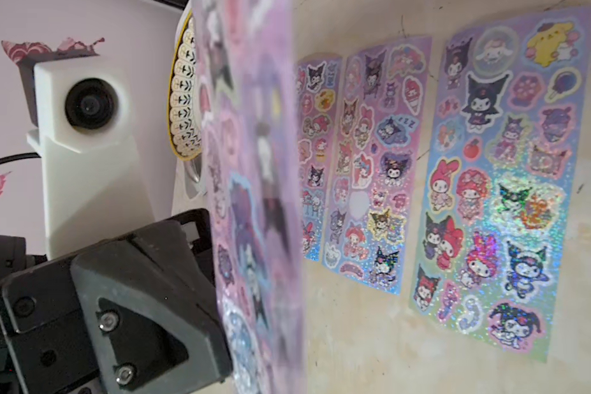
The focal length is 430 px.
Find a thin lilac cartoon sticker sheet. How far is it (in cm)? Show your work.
Pixel: (511, 85)
Endpoints: (427, 164), (571, 185)
Size in pixels = √((571 - 427)² + (185 - 164)²) = 146 px
Actual size ≈ 8.4 cm
Depth = focal length · actual size / size in pixels = 430 · 8.4 / 146 = 24.7 cm
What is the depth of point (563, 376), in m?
0.209
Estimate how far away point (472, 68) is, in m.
0.264
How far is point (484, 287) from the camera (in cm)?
24.6
